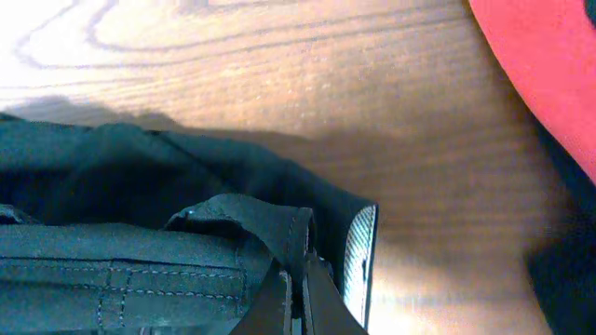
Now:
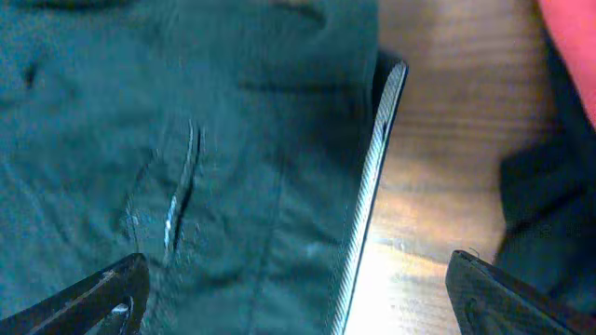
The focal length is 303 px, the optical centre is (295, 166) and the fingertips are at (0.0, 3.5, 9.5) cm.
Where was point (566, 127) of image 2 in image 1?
[585, 213]
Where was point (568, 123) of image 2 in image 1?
[585, 208]
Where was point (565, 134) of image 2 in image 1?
[589, 222]
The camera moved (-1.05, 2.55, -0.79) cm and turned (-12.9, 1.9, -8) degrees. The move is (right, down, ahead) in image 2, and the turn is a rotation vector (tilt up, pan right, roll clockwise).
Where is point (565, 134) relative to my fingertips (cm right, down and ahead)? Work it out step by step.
Same point in image 1: (589, 222)
Lens distortion: small
With the camera's turn undone = (589, 222) rotated by (12.9, -1.9, 8) degrees = (557, 190)
Parallax in y = 190 - 134 = 56 px
Pixels from centre = 190 - 166 = 24 px
Depth = (focal length * move down - pixels from centre * move ahead) / parallax = (303 * 2.55 - 24 * (-0.79)) / 56 = (772.65 - (-18.96)) / 56 = 791.61 / 56 = 14.1 cm
Right of the camera = (x - centre x) * depth / focal length = (565 - 295) * 14.1 / 303 = 12.6 cm
Down from the camera = (y - centre y) * depth / focal length = (134 - 166) * 14.1 / 303 = -1.5 cm
From the fingertips = (right, down, depth) - fingertips = (12.6, -1.5, 14.1) - (0.0, 3.5, 9.5) = (12.6, -5.0, 4.6) cm
Is that point where the fingertips would close? no
